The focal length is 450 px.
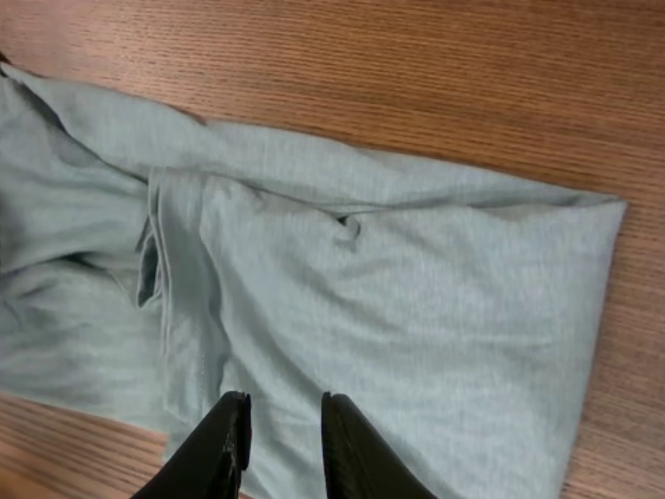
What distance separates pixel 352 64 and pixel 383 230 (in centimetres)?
8.6

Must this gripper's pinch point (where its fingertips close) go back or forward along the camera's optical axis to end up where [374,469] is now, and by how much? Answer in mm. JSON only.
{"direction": "back", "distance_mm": 32}

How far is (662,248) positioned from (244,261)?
20.5 centimetres

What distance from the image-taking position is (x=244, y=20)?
23.1 centimetres

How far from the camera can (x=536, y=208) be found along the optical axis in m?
0.225

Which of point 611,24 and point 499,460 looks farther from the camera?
point 499,460

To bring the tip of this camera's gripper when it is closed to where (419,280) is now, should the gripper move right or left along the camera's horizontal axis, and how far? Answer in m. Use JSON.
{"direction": "right", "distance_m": 0.055}

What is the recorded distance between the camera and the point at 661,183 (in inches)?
8.65

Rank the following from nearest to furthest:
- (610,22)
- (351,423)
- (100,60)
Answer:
(351,423) → (610,22) → (100,60)

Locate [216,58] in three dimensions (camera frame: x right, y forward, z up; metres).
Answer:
(-0.063, 0.236, 0.103)

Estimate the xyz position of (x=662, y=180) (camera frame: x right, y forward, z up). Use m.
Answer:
(0.149, 0.219, 0.031)

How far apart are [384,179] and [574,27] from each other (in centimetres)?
10.7

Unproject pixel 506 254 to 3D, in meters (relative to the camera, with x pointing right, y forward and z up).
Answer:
(0.084, 0.229, -0.002)

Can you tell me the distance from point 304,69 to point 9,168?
0.197 metres

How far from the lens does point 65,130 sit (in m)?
0.257

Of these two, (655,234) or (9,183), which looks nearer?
(655,234)

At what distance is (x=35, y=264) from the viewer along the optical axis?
25.9cm

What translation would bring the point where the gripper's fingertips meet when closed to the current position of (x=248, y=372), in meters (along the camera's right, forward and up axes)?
(-0.040, 0.168, -0.038)

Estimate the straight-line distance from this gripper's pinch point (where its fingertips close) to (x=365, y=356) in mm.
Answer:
162

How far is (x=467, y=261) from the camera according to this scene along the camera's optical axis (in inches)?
9.26

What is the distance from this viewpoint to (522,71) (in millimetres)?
219

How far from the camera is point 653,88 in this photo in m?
0.214

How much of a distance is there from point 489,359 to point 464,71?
0.477ft

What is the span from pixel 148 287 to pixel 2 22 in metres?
0.184

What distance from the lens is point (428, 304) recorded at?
0.242 metres

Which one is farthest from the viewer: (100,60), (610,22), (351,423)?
(100,60)
